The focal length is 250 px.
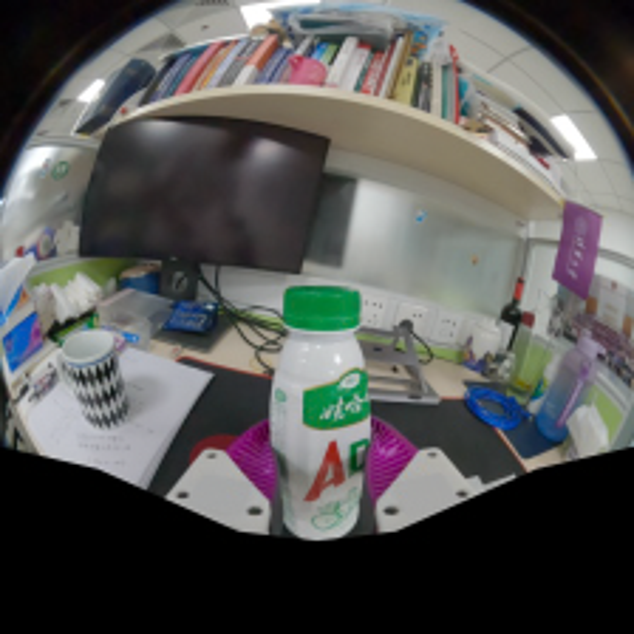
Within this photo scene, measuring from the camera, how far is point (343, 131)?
1.298 ft

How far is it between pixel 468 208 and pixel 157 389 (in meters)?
0.792

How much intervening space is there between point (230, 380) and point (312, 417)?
12.34 inches

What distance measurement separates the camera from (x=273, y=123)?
392 mm

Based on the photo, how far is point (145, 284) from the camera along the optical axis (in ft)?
1.641

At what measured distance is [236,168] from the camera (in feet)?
1.362

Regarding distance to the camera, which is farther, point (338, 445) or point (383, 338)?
point (383, 338)

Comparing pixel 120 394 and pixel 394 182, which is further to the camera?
pixel 394 182

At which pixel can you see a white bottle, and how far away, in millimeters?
(326, 414), 96 millimeters

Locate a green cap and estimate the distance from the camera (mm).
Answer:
(321, 307), 97 mm

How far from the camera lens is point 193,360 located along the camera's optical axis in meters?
0.396

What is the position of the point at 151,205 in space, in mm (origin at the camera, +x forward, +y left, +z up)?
(381, 344, 227)

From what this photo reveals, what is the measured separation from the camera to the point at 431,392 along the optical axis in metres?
0.428

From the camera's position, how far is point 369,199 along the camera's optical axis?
547 millimetres

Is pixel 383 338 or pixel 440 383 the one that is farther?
pixel 383 338

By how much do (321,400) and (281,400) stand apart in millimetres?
18

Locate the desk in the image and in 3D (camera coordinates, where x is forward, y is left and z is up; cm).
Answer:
[425,431], at (32.5, -16.5, -17.9)

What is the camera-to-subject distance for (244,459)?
0.090 metres

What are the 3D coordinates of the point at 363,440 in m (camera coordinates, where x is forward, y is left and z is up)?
(0.106, -0.021, -0.059)

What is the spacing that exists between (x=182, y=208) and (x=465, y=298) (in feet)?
2.431
